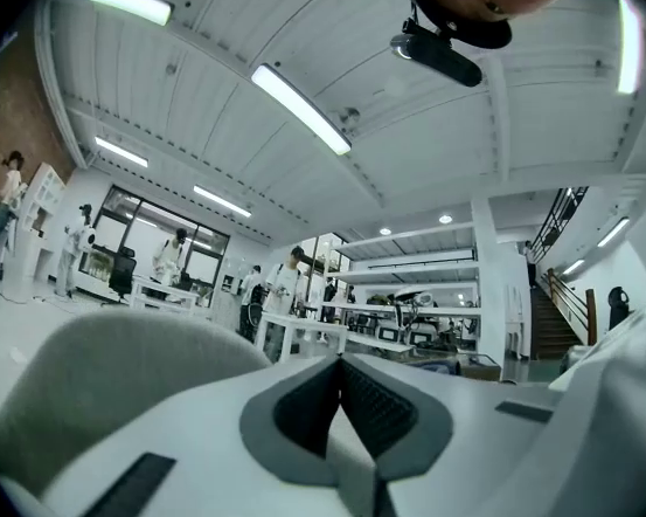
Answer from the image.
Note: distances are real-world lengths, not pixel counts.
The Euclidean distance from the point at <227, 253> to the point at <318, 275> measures 3.60 metres.
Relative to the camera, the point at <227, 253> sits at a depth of 4.48 metres.
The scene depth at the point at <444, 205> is 2.18 metres.
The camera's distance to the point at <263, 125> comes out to 1.93 metres.
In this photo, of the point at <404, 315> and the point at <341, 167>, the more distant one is the point at <341, 167>.
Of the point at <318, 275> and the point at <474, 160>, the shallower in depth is the point at <474, 160>.
